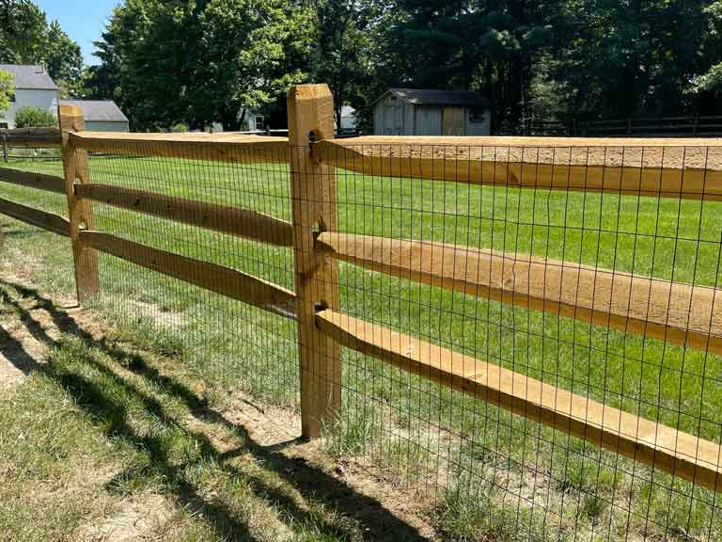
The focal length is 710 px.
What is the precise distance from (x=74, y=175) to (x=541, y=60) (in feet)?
138

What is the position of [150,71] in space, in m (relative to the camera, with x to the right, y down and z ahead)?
(-12.30, -11.64, 41.67)

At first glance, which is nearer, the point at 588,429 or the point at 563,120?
the point at 588,429

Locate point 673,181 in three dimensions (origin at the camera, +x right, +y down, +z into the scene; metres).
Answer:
(0.93, -0.27, 2.12)

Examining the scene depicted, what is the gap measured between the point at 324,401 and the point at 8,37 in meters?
10.1

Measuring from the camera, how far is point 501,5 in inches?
1700

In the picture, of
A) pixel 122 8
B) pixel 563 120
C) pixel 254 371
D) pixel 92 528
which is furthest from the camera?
pixel 122 8

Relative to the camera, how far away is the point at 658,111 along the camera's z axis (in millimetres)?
36760

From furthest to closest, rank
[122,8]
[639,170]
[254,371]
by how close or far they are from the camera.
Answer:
[122,8] → [254,371] → [639,170]

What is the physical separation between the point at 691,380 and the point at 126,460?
3.24 meters

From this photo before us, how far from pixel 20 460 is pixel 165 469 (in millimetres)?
724

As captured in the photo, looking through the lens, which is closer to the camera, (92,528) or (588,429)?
(588,429)

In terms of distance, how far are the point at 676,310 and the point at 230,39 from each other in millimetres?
40283

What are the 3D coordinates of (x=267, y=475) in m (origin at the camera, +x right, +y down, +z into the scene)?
(-0.44, 0.97, 3.37)

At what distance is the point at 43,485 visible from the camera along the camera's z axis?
329 cm

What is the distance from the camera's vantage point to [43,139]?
22.0 feet

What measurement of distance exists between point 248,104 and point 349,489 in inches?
1519

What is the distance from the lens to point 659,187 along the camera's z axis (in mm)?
2143

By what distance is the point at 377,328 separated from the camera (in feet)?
11.1

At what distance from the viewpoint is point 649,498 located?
2789 millimetres

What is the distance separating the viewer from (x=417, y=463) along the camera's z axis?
3380 mm

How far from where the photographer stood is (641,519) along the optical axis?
2.91 m

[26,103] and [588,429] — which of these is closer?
[588,429]
